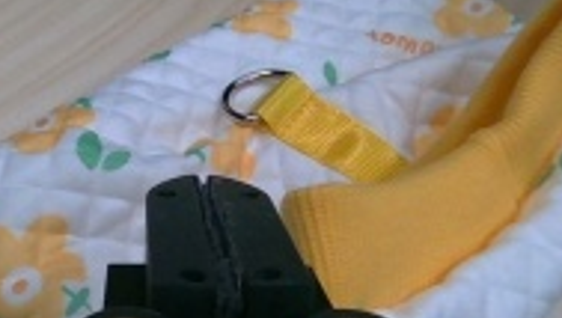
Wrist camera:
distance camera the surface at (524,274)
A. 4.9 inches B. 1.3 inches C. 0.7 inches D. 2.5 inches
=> A
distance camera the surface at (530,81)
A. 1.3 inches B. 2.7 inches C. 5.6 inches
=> C
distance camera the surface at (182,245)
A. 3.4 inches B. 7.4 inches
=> A
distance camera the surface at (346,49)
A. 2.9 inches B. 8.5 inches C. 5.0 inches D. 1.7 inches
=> B
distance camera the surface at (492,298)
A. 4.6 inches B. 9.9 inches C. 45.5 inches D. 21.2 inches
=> A
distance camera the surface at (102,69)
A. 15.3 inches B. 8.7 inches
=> B
